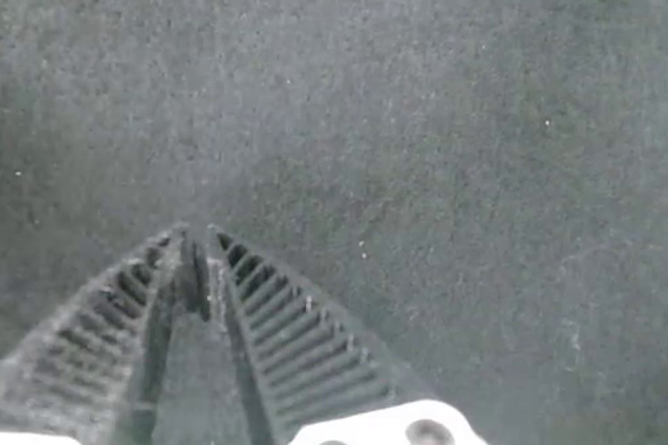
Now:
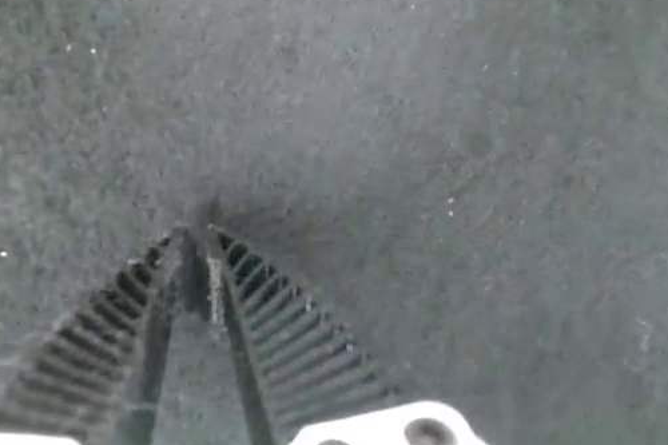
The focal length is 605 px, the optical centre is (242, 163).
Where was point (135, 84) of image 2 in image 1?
[61, 191]
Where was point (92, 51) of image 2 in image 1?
[20, 169]
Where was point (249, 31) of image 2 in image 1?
[152, 127]
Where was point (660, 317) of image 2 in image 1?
[585, 314]
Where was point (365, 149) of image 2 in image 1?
[274, 209]
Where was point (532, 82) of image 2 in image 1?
[411, 124]
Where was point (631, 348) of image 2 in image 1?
[564, 348]
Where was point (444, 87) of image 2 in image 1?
[333, 143]
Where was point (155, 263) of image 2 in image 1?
on the gripper
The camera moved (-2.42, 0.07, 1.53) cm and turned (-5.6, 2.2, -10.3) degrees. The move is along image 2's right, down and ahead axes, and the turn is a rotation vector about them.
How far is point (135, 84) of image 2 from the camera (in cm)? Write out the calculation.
Match in image 1: (61, 191)
Lens distortion: small
With the camera's turn undone = (61, 191) rotated by (5.6, -2.2, 10.3) degrees = (38, 97)
Parallax in x = 38 - 135 = -97 px
Pixels from centre = 38 - 242 = -204 px
Depth = (focal length * move right - pixels from centre * move ahead) / parallax = (605 * (-2.42) - (-204) * 1.53) / (-97) = (-1464.1 - (-312.12)) / (-97) = -1151.98 / (-97) = 11.9 cm
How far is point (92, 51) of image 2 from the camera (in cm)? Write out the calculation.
Match in image 1: (20, 169)
Lens distortion: small
With the camera's turn undone = (20, 169) rotated by (5.6, -2.2, 10.3) degrees = (0, 67)
Parallax in x = 0 - 92 = -92 px
Pixels from centre = 0 - 242 = -242 px
Depth = (focal length * move right - pixels from centre * move ahead) / parallax = (605 * (-2.42) - (-242) * 1.53) / (-92) = (-1464.1 - (-370.26)) / (-92) = -1093.84 / (-92) = 11.9 cm
